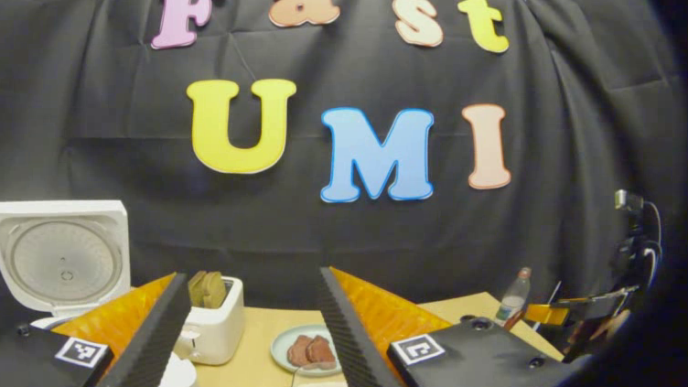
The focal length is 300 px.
Q: I want to know how far the toaster at [210, 328] is from the camera.
A: 500 millimetres
Q: How far away from the viewer does the surface at [362, 350] sit?
A: 91 millimetres
Q: how far away is the toaster at [210, 328] from the rice cooker at [60, 263]
A: 329 millimetres
